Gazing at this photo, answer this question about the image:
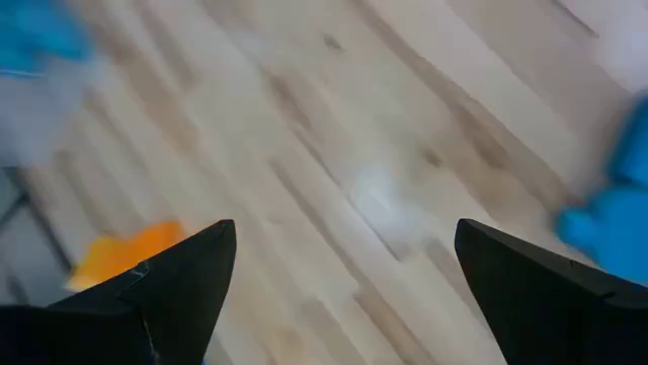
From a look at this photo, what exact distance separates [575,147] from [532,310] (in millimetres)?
238

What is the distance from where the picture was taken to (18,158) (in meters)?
0.471

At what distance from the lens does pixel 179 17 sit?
0.368 m

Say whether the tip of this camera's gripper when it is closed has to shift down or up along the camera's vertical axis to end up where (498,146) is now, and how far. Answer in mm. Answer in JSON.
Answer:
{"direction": "up", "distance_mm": 46}

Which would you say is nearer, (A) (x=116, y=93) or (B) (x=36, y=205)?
(A) (x=116, y=93)

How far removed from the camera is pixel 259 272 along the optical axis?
0.350 meters

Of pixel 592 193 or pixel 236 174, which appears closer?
pixel 592 193

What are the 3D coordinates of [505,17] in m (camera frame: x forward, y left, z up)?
(0.264, -0.148, 0.131)

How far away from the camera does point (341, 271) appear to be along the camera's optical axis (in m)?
0.320

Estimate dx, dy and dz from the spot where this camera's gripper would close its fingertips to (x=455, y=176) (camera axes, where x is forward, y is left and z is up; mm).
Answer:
(173, -103, 21)

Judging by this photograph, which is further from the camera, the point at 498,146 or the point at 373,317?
the point at 373,317

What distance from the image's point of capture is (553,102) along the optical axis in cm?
25.6

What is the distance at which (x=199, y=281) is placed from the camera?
0.263ft

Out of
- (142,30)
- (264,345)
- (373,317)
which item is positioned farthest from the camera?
(142,30)

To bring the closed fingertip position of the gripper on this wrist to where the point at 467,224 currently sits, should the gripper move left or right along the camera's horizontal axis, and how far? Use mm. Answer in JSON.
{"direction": "right", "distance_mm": 35}

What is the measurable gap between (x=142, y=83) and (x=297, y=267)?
0.928 ft

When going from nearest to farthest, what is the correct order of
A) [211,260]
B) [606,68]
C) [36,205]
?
[211,260], [606,68], [36,205]

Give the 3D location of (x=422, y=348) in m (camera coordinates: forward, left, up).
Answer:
(0.298, -0.091, -0.153)

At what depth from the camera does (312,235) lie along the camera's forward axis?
0.328 metres

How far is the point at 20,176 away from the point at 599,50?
69.0cm

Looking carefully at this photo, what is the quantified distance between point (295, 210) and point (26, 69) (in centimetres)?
42.0

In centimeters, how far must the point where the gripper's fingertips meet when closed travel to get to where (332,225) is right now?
21.3

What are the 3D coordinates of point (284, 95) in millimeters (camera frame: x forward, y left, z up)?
(331, 39, 84)

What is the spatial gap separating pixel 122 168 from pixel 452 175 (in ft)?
1.250

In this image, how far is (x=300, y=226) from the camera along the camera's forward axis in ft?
1.089

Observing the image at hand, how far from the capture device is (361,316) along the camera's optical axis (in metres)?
0.316

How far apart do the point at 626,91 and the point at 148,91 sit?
0.457m
